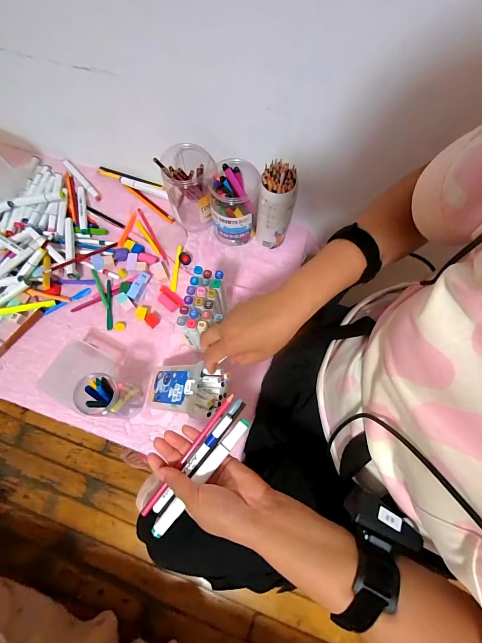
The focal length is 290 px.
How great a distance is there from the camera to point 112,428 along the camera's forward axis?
0.54 metres

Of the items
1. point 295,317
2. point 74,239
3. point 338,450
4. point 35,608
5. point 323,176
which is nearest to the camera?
point 295,317

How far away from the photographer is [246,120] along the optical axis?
1.703ft

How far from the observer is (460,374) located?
0.741 ft

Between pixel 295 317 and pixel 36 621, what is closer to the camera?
pixel 295 317

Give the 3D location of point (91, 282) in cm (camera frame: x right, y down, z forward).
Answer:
(-33.3, -8.6, 65.4)

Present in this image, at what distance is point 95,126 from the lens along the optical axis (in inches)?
26.47

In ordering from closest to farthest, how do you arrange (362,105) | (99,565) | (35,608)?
1. (362,105)
2. (35,608)
3. (99,565)

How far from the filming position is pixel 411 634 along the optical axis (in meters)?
0.24

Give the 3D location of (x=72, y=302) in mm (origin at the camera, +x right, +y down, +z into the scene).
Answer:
(-360, -39, 625)

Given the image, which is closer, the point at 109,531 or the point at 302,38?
the point at 302,38

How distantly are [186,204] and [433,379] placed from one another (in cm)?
64.0

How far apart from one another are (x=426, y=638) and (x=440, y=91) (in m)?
0.64

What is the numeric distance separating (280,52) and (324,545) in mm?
579

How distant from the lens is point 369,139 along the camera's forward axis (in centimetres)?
52.3

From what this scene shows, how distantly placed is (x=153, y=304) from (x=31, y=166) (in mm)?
504

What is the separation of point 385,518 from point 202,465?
19.6cm

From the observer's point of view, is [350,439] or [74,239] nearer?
[350,439]

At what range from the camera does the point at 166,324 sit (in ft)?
1.99

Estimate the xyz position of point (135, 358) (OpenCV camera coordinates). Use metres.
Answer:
(-0.212, 0.075, 0.586)

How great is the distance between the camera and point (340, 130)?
0.52 meters

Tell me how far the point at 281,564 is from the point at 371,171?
0.63m

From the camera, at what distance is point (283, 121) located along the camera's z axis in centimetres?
51.1
